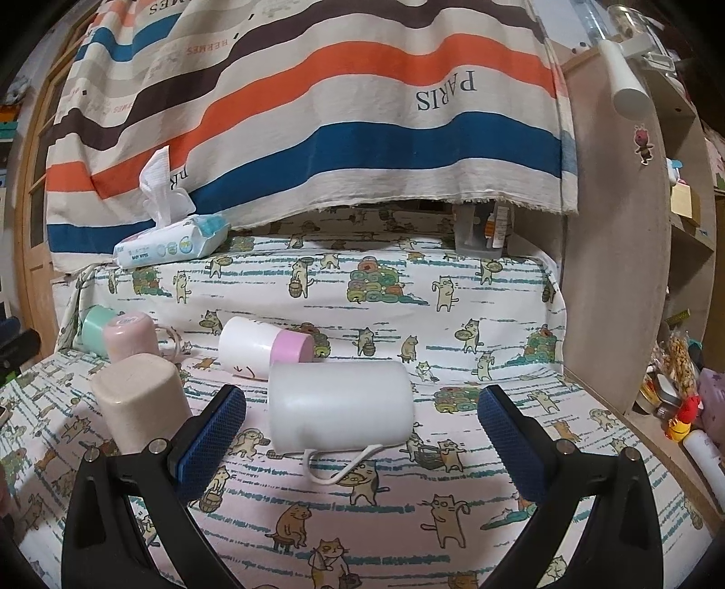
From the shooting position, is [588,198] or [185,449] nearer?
[185,449]

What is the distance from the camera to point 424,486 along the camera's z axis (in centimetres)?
18.3

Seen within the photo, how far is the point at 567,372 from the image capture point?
0.340 meters

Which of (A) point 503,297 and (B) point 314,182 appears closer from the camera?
(B) point 314,182

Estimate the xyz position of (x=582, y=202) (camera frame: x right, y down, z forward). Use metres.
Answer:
(0.321, -0.151, 0.292)

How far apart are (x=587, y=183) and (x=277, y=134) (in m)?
0.469

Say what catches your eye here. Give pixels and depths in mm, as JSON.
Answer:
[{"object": "white mug", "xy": [340, 410], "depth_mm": 195}]

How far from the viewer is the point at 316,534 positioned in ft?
0.457

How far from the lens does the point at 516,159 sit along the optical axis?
0.905 feet

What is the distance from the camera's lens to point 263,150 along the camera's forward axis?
367mm

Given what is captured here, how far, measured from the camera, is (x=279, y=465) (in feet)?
0.664

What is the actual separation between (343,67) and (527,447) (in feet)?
1.399

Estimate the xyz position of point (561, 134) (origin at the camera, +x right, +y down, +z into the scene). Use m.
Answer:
(0.289, -0.248, 0.269)

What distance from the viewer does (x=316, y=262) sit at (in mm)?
371

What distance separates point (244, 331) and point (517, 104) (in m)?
0.462

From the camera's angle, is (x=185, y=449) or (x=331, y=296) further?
(x=331, y=296)

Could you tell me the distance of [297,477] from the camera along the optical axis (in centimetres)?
19.1

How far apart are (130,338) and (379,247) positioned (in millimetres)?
384
